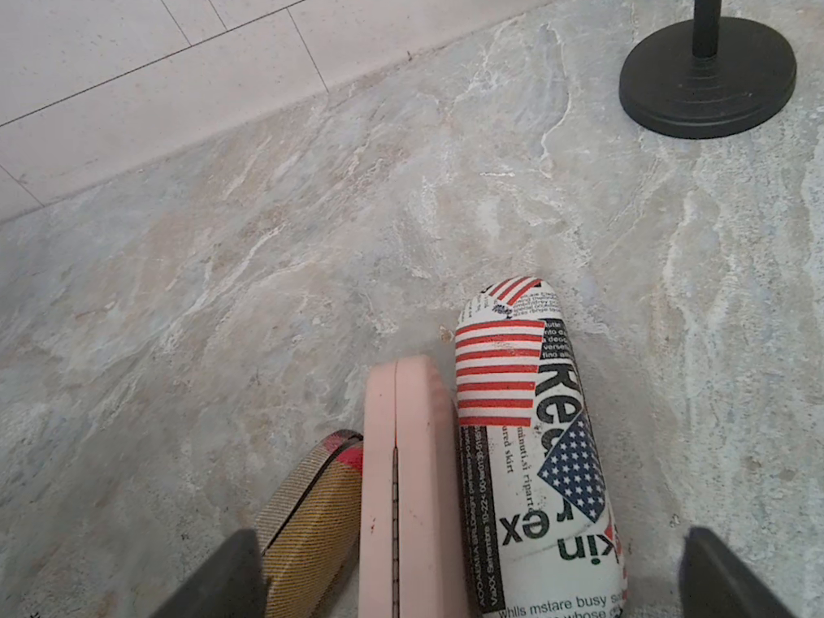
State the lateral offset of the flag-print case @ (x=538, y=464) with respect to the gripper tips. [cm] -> right 3.0 centimetres
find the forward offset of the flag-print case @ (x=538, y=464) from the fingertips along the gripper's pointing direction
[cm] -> 10.4 centimetres
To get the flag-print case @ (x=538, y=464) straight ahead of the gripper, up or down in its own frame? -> down
